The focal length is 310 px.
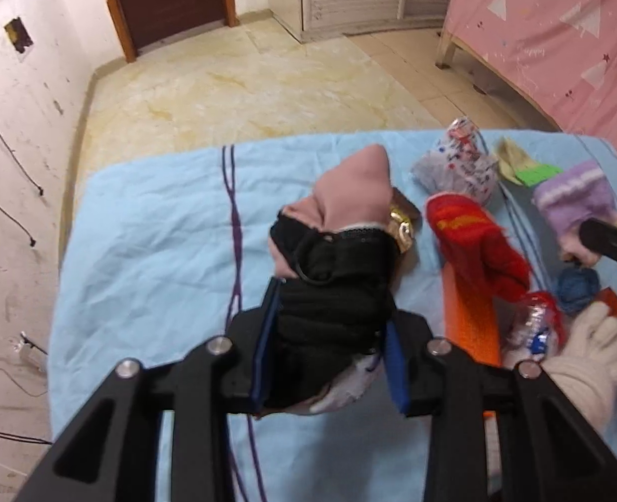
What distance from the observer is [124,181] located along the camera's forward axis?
0.709ft

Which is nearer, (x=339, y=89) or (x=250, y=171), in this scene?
(x=250, y=171)

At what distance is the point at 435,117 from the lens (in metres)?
1.30

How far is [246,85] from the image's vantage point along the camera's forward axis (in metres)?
1.44

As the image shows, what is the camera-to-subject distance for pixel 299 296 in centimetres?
9.8

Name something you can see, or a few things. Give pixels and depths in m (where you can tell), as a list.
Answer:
- white glove (588,365)
- blue yarn ball (576,293): 0.139 m
- red foil wrapper (536,326): 0.128 m
- pink sock (353,193): 0.098 m
- yellow-green sock (521,165): 0.194 m
- black glove (331,300): 0.094 m

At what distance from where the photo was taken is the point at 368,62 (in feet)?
4.96

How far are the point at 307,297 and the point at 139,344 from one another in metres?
0.13

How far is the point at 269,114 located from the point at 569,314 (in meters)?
1.41

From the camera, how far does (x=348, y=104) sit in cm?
134.4

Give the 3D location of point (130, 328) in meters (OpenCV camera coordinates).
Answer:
(-0.111, 0.051, 0.165)

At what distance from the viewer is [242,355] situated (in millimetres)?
80

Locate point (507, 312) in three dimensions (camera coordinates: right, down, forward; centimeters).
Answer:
(11.1, 3.8, 14.7)

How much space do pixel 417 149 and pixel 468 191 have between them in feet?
0.20

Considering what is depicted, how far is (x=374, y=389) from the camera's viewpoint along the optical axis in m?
0.15

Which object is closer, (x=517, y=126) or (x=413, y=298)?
(x=413, y=298)

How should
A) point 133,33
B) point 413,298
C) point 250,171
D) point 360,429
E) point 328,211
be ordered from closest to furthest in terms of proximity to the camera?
point 328,211, point 360,429, point 413,298, point 250,171, point 133,33

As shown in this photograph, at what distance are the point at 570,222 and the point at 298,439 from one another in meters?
0.19
